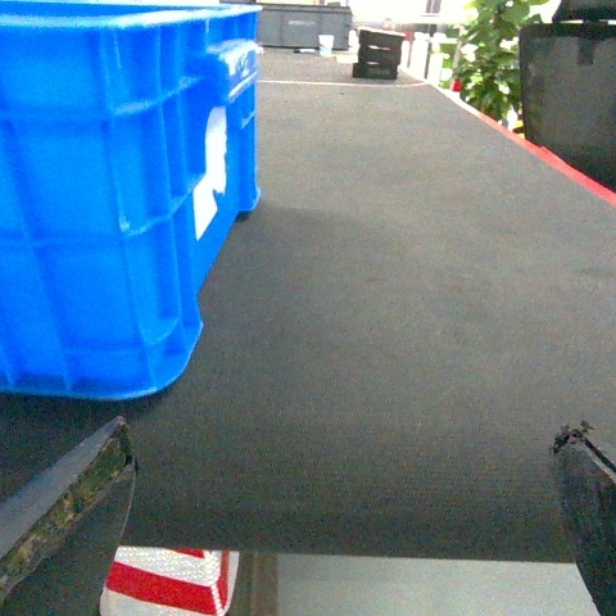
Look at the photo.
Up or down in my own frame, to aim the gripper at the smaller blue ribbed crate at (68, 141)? up
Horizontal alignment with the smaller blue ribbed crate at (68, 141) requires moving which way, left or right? left
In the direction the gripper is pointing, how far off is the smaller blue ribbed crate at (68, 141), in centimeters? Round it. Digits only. 12
